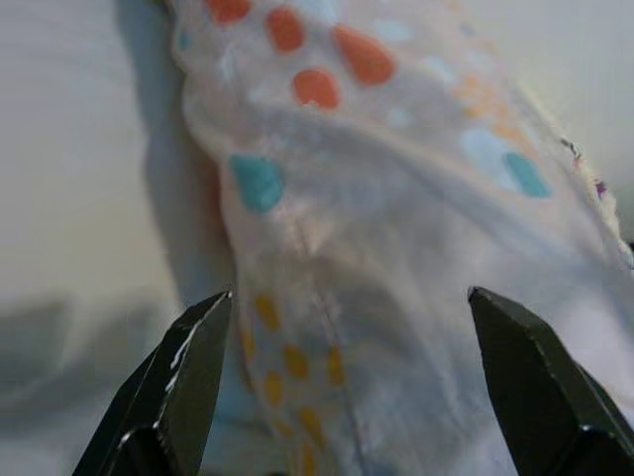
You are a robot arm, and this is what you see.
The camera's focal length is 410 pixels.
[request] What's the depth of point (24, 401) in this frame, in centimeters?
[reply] 13.9 cm
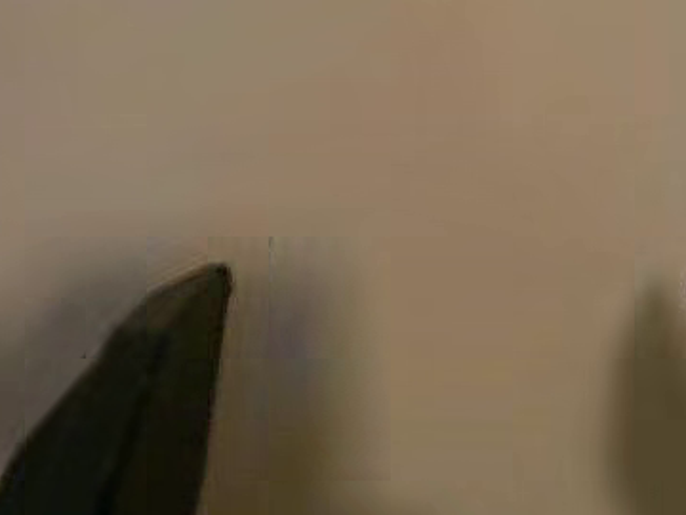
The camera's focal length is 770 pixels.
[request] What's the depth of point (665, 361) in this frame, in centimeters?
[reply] 11.4 cm
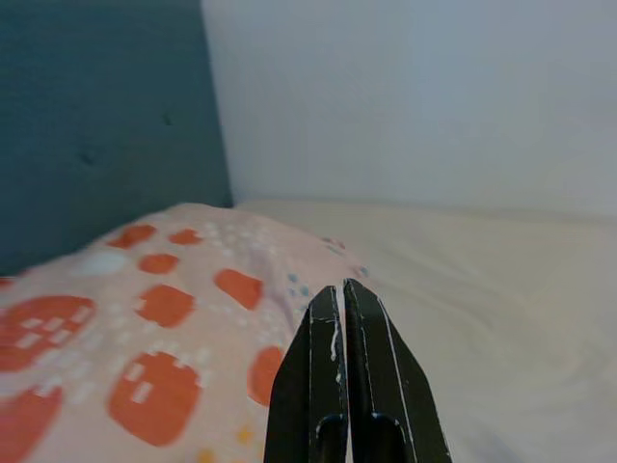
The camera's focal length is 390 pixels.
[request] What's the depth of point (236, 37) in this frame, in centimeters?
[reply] 85.9 cm
